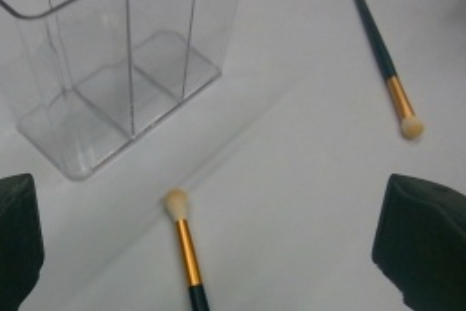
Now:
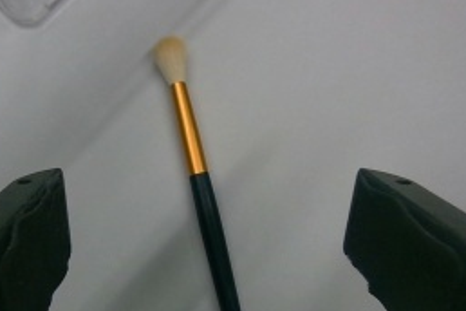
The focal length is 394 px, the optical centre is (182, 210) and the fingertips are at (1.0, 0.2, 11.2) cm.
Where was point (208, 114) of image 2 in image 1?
[203, 242]
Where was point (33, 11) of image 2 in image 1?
[82, 170]
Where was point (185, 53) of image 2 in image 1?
[187, 200]
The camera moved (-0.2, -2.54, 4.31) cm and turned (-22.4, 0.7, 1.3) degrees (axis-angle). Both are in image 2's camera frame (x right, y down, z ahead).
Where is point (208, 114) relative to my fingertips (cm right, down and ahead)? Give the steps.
Same point in image 1: (203, 242)
Lens distortion: small
Corrected for the turn = (203, 242) rotated by (22.4, -0.7, -1.3) degrees = (198, 83)
Shift in y = 83 − 114 = -31 px
Pixels from centre = 83 − 210 = -127 px
Depth = (focal length × move down − pixels from centre × move ahead) ÷ shift = (394 × (-2.54) − (-127) × 4.31) ÷ (-31) = (-1000.76 − (-547.37)) ÷ (-31) = -453.39 ÷ (-31) = 14.6 cm
Right of the camera = (x − centre x) × depth ÷ focal length = (208 − 182) × 14.6 ÷ 394 = 1.0 cm
Down from the camera = (y − centre y) × depth ÷ focal length = (114 − 210) × 14.6 ÷ 394 = -3.6 cm
Offset = (right, down, depth) − fingertips = (1.0, -3.6, 14.6) − (1.0, 0.2, 11.2) = (0.0, -3.8, 3.4) cm
Would the fingertips close on that exact spot? no
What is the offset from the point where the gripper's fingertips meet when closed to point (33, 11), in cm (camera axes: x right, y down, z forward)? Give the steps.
Same point in image 1: (82, 170)
Lens distortion: small
Corrected for the turn = (82, 170) rotated by (22.4, -0.7, -1.3) degrees = (61, 1)
Shift in x = 61 − 33 = 28 px
Pixels from centre = 61 − 182 = -121 px
Depth = (focal length × move right − pixels from centre × move ahead) ÷ shift = (394 × (-0.2) − (-121) × 4.31) ÷ 28 = (-78.8 − (-521.51)) ÷ 28 = 442.71 ÷ 28 = 15.8 cm
Right of the camera = (x − centre x) × depth ÷ focal length = (33 − 182) × 15.8 ÷ 394 = -6.0 cm
Down from the camera = (y − centre y) × depth ÷ focal length = (11 − 210) × 15.8 ÷ 394 = -8.0 cm
Offset = (right, down, depth) − fingertips = (-6.0, -8.0, 15.8) − (1.0, 0.2, 11.2) = (-7.0, -8.2, 4.6) cm
Would the fingertips close on that exact spot? no
